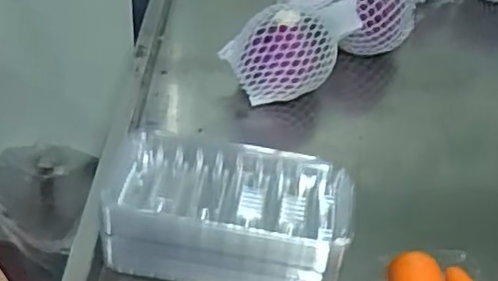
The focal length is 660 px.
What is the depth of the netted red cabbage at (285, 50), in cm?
87.2
